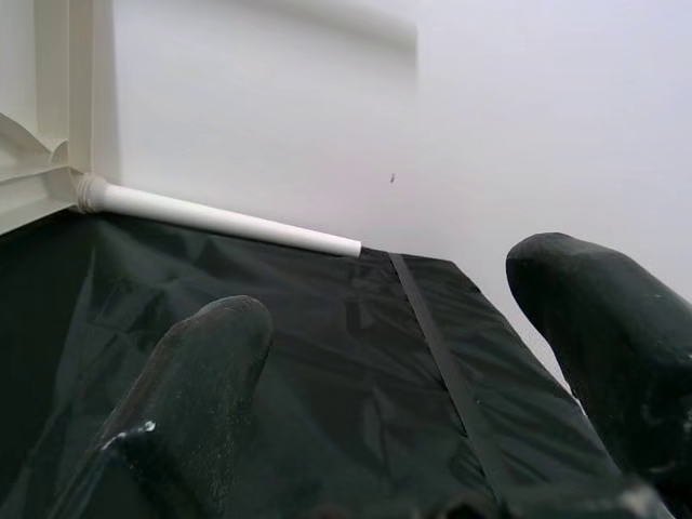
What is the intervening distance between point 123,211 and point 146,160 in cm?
7.2

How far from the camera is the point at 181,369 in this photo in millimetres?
68

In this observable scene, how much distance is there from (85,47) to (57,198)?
0.605 feet

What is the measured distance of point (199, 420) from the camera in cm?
6.5

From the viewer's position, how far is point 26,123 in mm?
454

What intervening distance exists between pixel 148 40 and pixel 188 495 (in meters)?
0.564

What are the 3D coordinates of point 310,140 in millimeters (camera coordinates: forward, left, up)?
(566, 46, 148)

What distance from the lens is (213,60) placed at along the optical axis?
0.518 m

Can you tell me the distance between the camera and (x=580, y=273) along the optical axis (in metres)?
0.078

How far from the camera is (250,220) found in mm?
593

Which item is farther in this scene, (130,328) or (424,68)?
(424,68)

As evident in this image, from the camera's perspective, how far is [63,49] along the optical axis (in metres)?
0.456

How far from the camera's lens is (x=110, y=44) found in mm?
503

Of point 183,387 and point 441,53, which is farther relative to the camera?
point 441,53

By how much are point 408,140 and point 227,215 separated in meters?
0.260

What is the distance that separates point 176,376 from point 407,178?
0.549m

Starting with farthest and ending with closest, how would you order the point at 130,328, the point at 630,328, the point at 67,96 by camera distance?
the point at 67,96 → the point at 130,328 → the point at 630,328

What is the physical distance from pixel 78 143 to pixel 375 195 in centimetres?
37.7

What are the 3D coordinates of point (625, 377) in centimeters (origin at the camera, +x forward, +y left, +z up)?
(6.5, -4.2, -1.9)

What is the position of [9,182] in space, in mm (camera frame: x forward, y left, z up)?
(455, 353, 76)

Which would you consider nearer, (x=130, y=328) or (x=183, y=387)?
(x=183, y=387)

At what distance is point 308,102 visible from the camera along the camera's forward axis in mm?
545

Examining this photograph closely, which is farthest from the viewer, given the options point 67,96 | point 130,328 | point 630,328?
point 67,96
